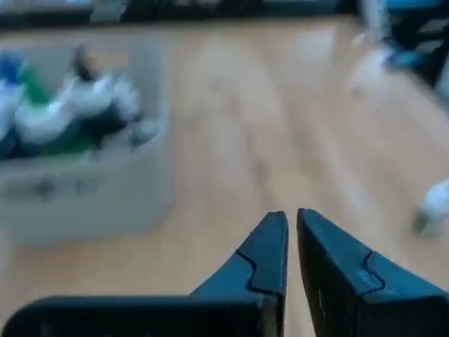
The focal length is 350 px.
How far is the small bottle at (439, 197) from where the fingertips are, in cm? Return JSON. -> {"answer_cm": 17.8}
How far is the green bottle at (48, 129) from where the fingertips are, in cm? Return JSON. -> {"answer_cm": 18.0}
